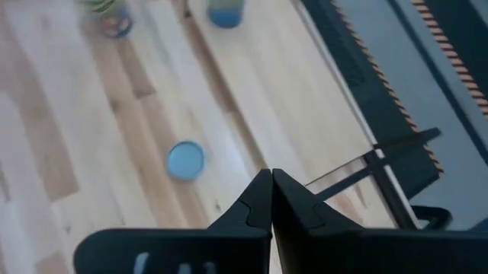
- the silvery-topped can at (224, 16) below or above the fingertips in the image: above
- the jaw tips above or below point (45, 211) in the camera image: above
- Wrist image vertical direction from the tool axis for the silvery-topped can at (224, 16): up
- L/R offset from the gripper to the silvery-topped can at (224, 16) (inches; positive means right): -2.0
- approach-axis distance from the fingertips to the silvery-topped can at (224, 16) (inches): 14.9
